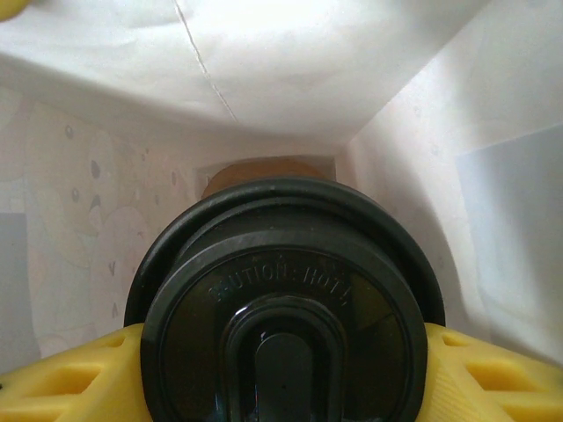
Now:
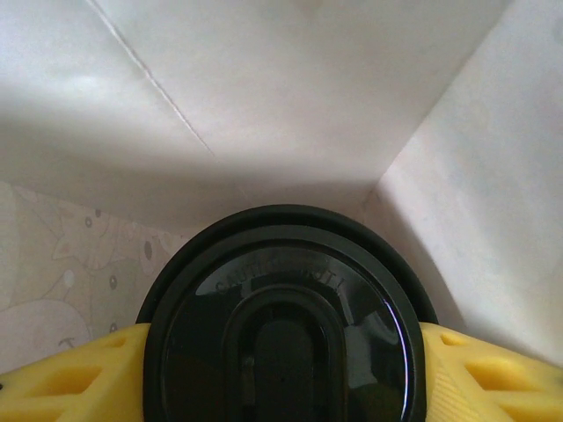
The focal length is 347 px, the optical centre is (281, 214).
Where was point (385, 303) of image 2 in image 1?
moved
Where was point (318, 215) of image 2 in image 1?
moved
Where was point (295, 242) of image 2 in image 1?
moved
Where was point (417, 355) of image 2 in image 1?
on the gripper
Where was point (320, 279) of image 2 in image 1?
moved
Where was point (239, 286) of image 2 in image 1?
moved
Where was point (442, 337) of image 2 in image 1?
on the gripper
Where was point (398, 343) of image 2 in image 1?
moved
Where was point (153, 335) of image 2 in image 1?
on the gripper
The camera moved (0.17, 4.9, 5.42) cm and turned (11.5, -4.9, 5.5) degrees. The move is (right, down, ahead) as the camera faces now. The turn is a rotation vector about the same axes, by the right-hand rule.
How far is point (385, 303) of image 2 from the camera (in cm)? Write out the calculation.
In image 1: it moved, so can't triangulate
Depth by eye ≈ 8.2 cm
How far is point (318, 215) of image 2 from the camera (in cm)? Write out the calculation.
In image 1: it moved, so can't triangulate
Depth by eye ≈ 9.0 cm
